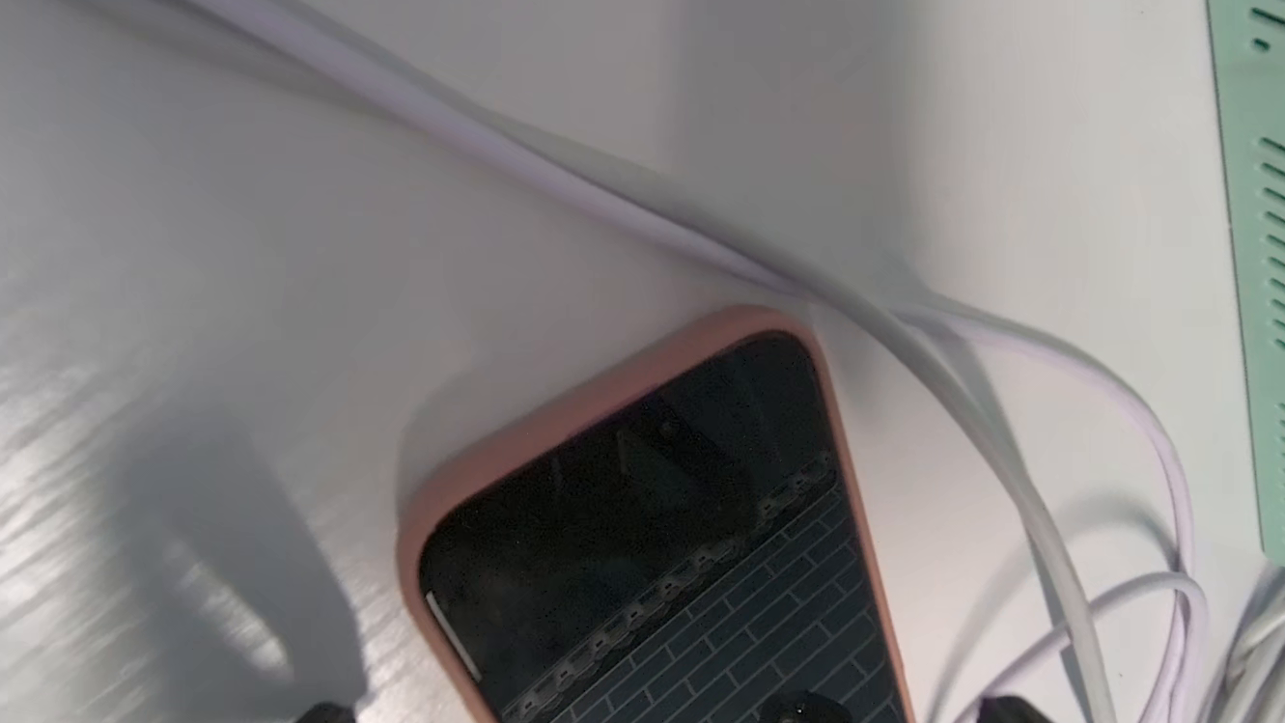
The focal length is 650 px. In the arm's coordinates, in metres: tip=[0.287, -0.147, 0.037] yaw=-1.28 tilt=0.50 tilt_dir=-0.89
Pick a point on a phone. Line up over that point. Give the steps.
Phone: pixel (639, 572)
Where the gripper would land: (624, 633)
Gap right in the picture ≈ 0.003 m
Gap up in the picture ≈ 0.010 m
Picture right, in the arm's axes = (cos(yaw), sin(yaw)) = (cos(-1.28), sin(-1.28)) = (0.287, -0.958)
Picture up, in the arm's axes = (-sin(yaw), cos(yaw)) = (0.958, 0.287)
Move = gap right × picture right + gap up × picture up = 0.003 × (0.287, -0.958) + 0.010 × (0.958, 0.287) = (0.010, 0.000) m
Goal = tip + move = (0.287, -0.147) + (0.010, 0.000) = (0.297, -0.147) m
Length of the move = √(0.010² + 0.000²) = 0.010 m
Lined up to begin with (within 0.02 m)? 0.010 < 0.02, so yes
